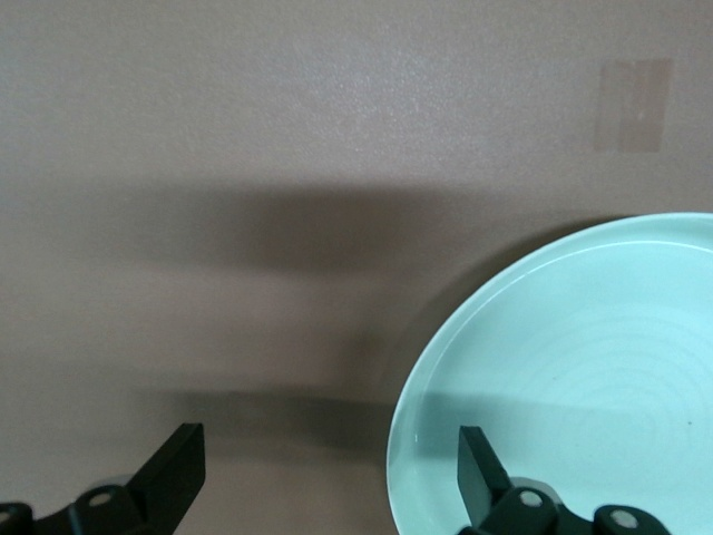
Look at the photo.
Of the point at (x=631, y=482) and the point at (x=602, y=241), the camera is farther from the point at (x=631, y=482).
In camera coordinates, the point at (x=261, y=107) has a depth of 143 mm.
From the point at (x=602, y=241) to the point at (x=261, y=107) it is 124 mm.
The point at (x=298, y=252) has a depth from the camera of 155 mm.
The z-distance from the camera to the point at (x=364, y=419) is 171 mm.
